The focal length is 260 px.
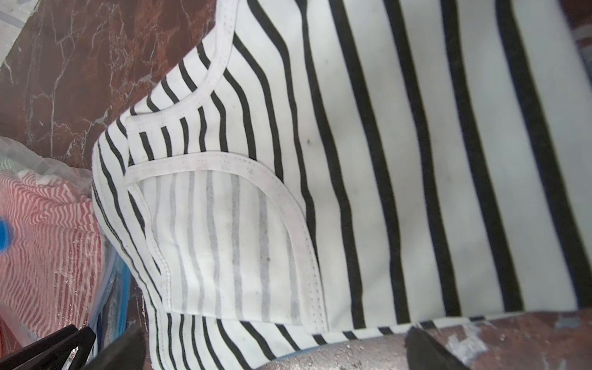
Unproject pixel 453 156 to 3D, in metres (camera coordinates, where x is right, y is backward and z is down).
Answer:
(0.060, -0.109, -0.010)

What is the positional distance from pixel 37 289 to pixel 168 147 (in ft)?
1.032

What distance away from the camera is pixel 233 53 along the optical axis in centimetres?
14.0

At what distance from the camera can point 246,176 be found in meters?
0.153

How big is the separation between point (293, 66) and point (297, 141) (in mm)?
34

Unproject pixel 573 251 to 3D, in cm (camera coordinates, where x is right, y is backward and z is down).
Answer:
(9.1, -9.6, 2.1)

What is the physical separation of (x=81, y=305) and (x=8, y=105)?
38.4 cm

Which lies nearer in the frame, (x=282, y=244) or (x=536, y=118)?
(x=536, y=118)

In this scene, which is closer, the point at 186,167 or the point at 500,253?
the point at 500,253

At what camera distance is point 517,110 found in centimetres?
10.3

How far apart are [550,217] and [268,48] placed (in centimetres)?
13.1

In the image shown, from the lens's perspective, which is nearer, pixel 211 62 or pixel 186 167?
pixel 211 62

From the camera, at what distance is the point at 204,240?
16.1 cm

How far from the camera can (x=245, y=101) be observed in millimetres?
156

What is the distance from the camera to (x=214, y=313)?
157mm

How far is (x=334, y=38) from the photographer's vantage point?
0.108 m

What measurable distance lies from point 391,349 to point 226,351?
97 millimetres

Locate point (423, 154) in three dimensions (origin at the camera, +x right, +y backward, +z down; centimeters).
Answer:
(4.9, -10.8, -1.1)

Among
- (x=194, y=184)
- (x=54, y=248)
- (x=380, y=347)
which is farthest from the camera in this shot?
(x=54, y=248)

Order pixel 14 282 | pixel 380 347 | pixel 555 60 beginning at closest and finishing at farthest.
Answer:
pixel 555 60 < pixel 380 347 < pixel 14 282

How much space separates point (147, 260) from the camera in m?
0.200

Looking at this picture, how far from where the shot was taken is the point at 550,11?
0.100 m

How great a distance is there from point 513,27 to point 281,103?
93mm
